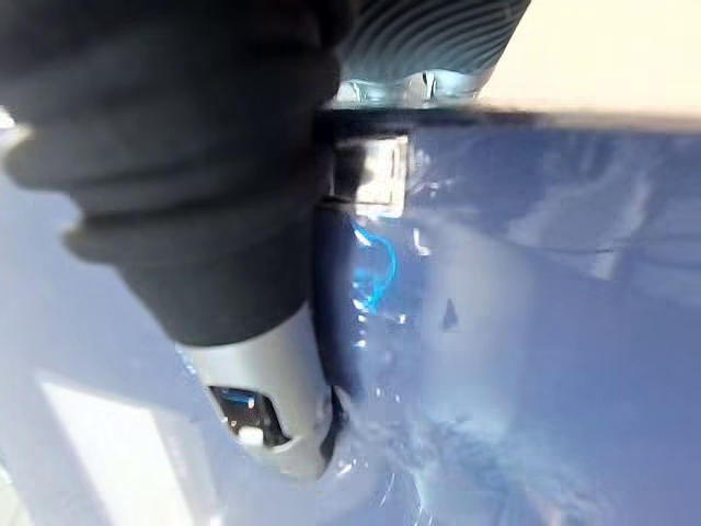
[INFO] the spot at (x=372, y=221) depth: 68 mm
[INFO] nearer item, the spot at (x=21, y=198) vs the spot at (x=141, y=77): the spot at (x=141, y=77)
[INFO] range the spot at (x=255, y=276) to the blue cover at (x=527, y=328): 54 mm
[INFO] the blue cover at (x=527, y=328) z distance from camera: 67 mm
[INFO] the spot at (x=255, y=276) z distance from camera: 60 mm
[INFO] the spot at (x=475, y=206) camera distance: 64 mm
